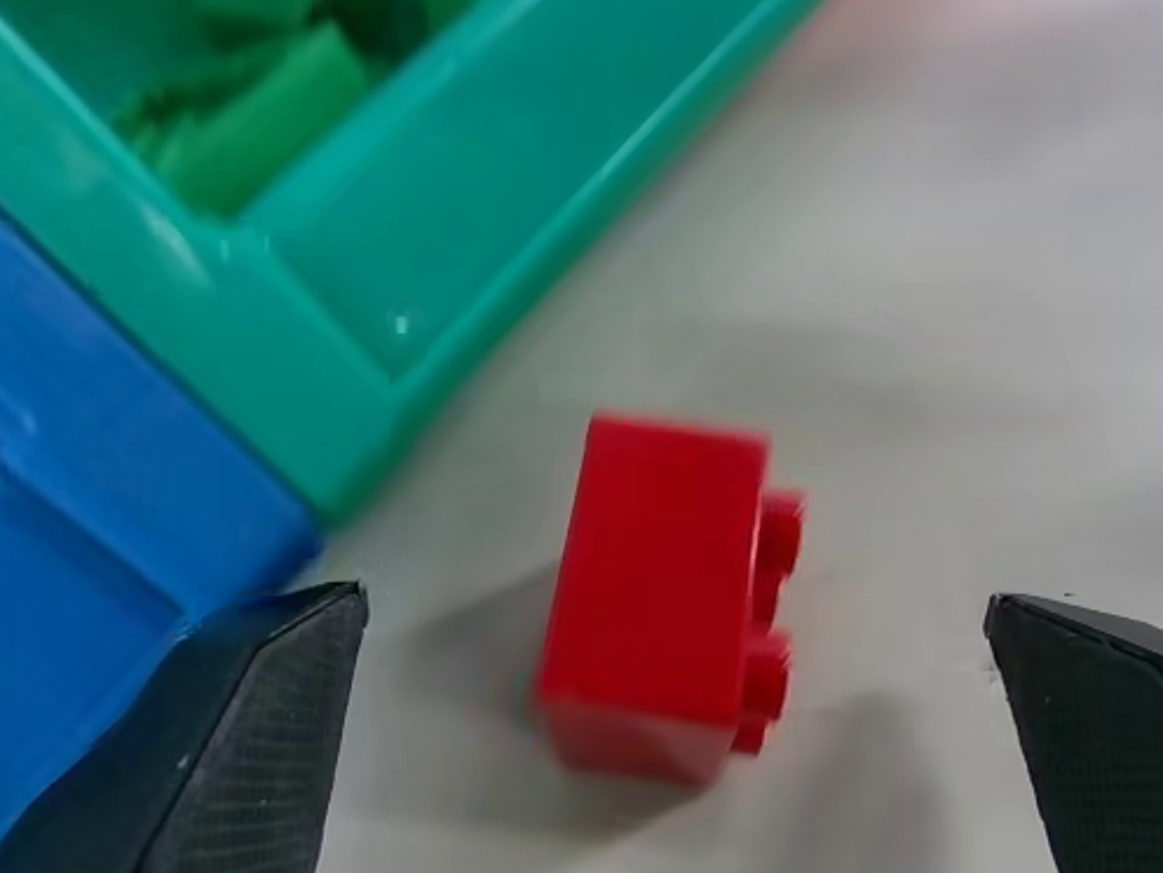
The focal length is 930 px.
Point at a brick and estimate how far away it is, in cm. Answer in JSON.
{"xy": [660, 597], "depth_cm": 9.3}
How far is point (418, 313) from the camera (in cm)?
10.4
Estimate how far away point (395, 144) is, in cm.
10.2
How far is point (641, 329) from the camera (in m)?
0.133
